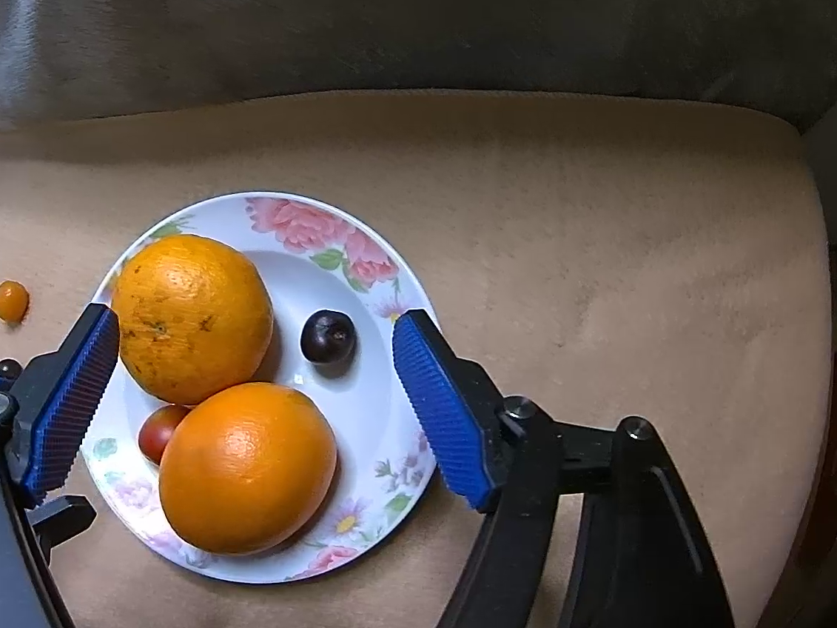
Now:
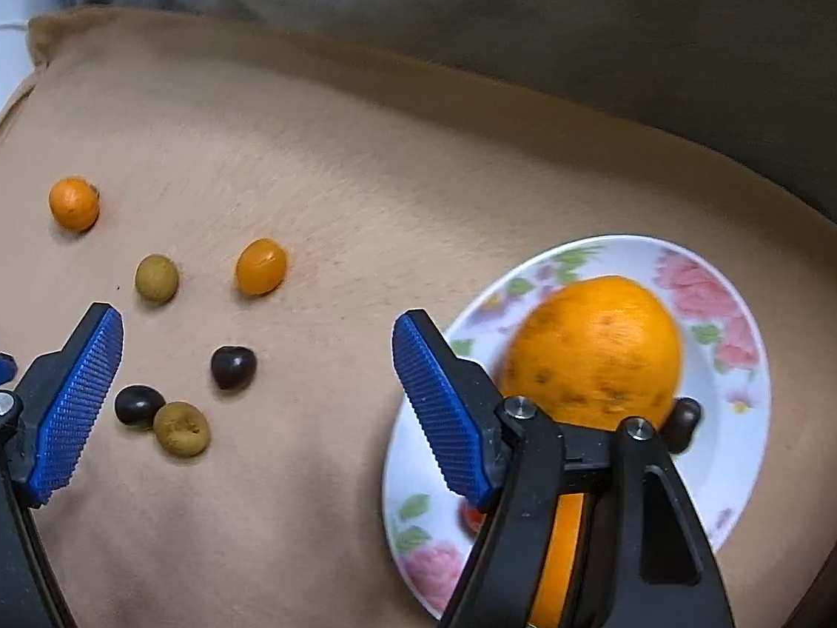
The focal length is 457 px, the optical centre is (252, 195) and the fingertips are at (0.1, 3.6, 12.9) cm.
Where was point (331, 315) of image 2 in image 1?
[52, 323]
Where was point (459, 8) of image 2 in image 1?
[50, 84]
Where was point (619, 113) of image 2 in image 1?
[213, 101]
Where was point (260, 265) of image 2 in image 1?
[5, 300]
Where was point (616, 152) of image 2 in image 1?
[228, 132]
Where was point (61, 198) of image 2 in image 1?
out of view
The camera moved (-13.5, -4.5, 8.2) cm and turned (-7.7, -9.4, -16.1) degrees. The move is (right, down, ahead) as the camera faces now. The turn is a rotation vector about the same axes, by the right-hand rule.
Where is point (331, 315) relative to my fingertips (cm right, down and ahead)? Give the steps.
Match in image 1: (52, 323)
Lens distortion: too large to triangulate
Depth by eye ~ 21.3 cm
Right of the camera ~ 3.8 cm
Down from the camera ~ 5.8 cm
From the fingertips = (right, down, depth) - fingertips = (3.8, 5.8, 21.3) - (0.1, 3.6, 12.9) = (3.7, 2.2, 8.4) cm
If I closed now, would that point be between the fingertips? no
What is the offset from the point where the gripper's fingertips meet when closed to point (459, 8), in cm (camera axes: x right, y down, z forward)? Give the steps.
Match in image 1: (50, 84)
Lens distortion: too large to triangulate
Depth by eye ~ 16.1 cm
Right of the camera ~ 8.4 cm
Down from the camera ~ -7.6 cm
From the fingertips = (right, down, depth) - fingertips = (8.4, -7.6, 16.1) - (0.1, 3.6, 12.9) = (8.3, -11.2, 3.2) cm
If I closed now, would that point be between the fingertips? no
